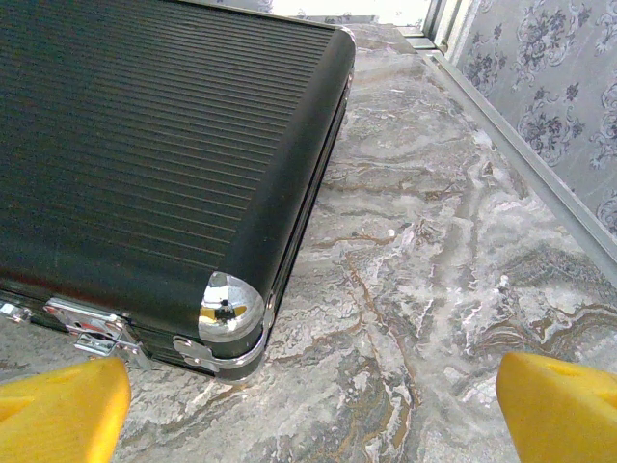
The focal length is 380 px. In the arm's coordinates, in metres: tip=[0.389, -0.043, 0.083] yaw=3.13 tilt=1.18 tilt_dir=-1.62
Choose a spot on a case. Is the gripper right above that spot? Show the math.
Case: at (146, 145)
Where the gripper would land: (302, 441)
Error right in the picture ≈ -0.064 m
Error up in the picture ≈ 0.087 m
Picture right, in the arm's axes = (cos(yaw), sin(yaw)) = (cos(3.13), sin(3.13)) = (-1.000, 0.012)
Picture up, in the arm's axes = (-sin(yaw), cos(yaw)) = (-0.012, -1.000)
Move = error right × picture right + error up × picture up = -0.064 × (-1.000, 0.012) + 0.087 × (-0.012, -1.000) = (0.063, -0.088) m
Target = tip + move = (0.389, -0.043) + (0.063, -0.088) = (0.452, -0.131) m
Length of the move = √(0.063² + (-0.088)²) = 0.108 m
Lined up (within 0.02 m)? 0.108 ≥ 0.02, so no
